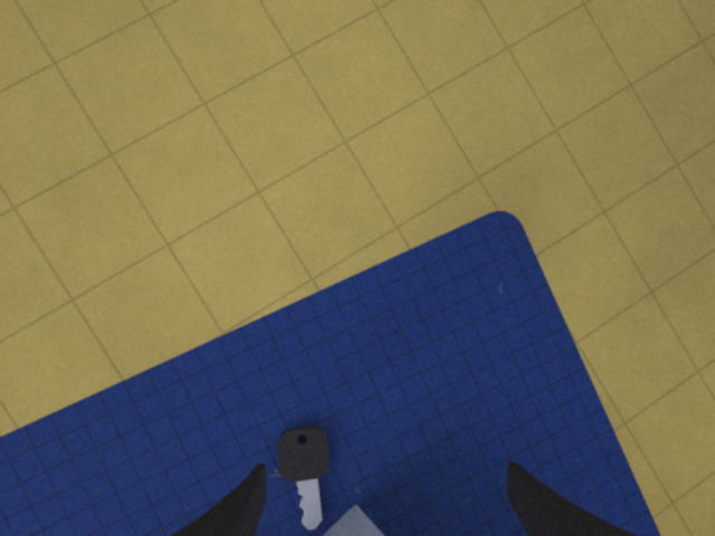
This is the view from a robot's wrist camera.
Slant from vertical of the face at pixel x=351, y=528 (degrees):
0°
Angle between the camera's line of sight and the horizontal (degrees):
83°
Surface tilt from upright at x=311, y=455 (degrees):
90°
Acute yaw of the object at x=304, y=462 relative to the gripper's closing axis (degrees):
84°
